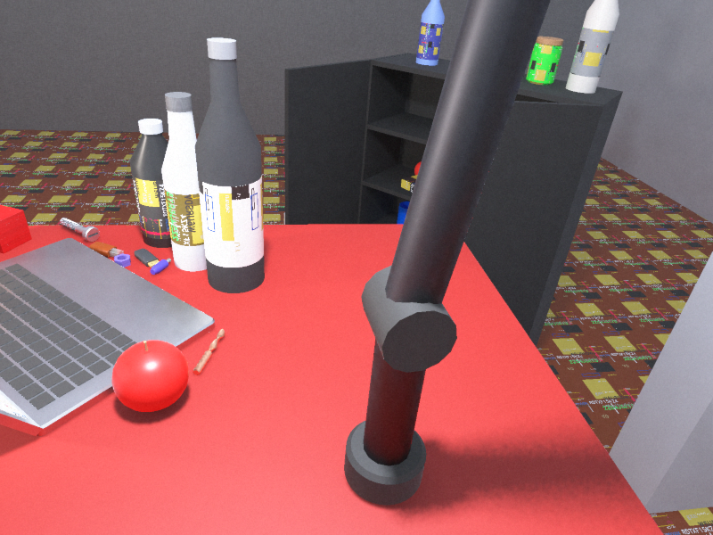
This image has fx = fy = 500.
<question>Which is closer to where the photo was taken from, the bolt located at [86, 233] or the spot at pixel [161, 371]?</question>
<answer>the spot at pixel [161, 371]</answer>
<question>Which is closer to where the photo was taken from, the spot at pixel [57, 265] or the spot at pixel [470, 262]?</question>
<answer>the spot at pixel [57, 265]</answer>
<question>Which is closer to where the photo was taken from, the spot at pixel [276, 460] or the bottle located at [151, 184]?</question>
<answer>the spot at pixel [276, 460]</answer>
